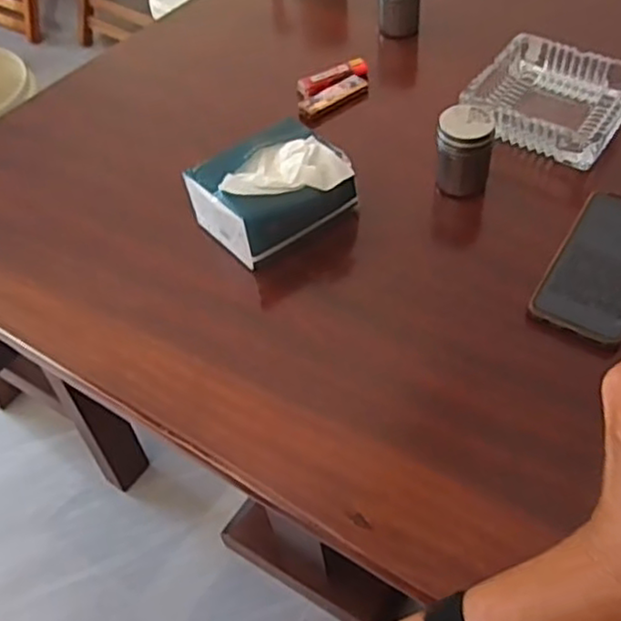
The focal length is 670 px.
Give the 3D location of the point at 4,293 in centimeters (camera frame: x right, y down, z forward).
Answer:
(-24.9, -1.3, 58.0)

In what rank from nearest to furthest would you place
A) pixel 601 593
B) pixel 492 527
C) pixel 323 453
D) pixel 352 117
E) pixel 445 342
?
pixel 601 593
pixel 492 527
pixel 323 453
pixel 445 342
pixel 352 117

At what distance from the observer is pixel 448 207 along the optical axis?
0.625 metres

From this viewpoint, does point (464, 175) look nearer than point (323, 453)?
No

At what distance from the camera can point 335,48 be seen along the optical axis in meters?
0.948

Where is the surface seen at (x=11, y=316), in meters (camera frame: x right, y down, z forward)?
(-0.237, 0.006, 0.566)

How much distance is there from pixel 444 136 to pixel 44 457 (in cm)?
107.8

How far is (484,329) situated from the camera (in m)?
0.517

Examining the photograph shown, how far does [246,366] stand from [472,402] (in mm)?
172

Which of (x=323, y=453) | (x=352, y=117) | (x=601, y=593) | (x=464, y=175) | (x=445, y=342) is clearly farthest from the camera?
(x=352, y=117)

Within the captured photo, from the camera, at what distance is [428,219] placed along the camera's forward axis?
0.625m

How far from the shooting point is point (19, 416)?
139.0 centimetres

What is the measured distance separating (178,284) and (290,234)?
4.04 inches

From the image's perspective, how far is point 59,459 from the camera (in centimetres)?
133.4

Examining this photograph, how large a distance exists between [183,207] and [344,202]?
0.149 meters

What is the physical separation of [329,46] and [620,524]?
0.828 meters

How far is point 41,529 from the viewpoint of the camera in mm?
1268

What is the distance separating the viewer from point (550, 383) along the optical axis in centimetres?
47.8

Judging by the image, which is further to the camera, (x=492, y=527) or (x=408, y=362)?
(x=408, y=362)

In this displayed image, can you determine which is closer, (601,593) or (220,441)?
(601,593)

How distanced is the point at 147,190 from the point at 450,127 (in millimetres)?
282

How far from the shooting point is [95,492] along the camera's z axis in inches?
49.17

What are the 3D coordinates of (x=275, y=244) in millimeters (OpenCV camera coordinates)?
(-27, -53, 558)
